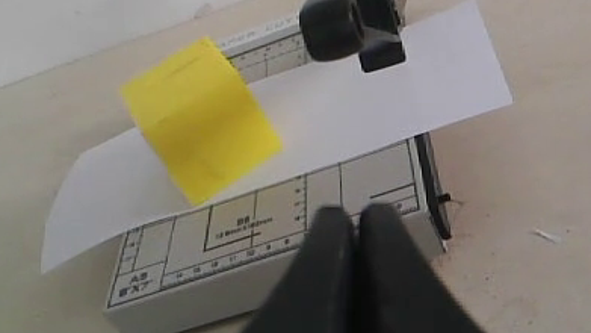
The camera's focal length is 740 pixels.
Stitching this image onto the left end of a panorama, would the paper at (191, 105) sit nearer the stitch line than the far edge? No
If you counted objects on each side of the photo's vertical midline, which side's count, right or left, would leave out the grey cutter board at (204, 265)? Right
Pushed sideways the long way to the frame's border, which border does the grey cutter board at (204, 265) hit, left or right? Right
